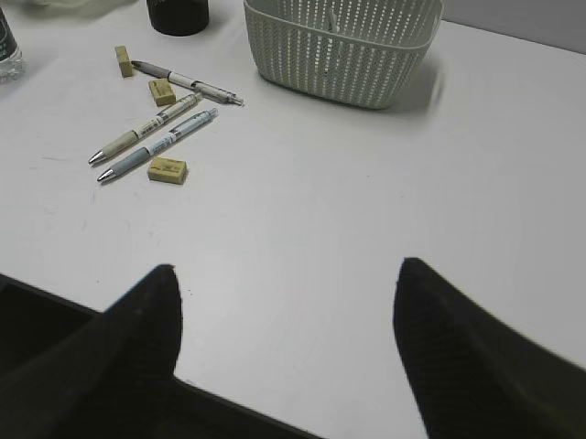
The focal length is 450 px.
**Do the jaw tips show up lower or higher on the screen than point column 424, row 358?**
Higher.

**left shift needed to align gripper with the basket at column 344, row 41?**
no

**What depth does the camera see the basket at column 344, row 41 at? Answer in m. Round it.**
Roughly 0.45 m.

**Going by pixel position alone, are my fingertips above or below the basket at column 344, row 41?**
Below.

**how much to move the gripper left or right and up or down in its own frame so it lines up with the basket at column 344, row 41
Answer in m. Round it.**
Right 0.06 m / up 0.03 m.

